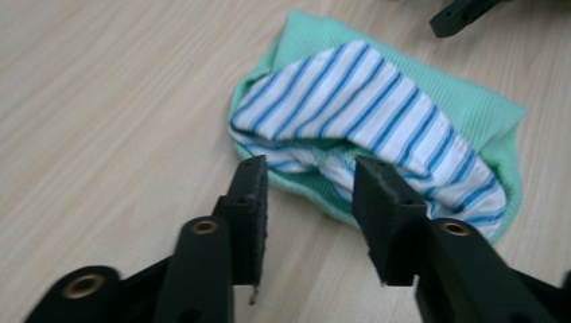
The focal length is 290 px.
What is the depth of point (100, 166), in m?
0.18
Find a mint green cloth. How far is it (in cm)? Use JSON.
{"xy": [484, 116], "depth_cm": 16.8}
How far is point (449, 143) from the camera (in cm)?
14.8
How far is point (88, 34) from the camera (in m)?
0.22
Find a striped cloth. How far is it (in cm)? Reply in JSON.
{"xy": [340, 100], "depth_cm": 16.4}
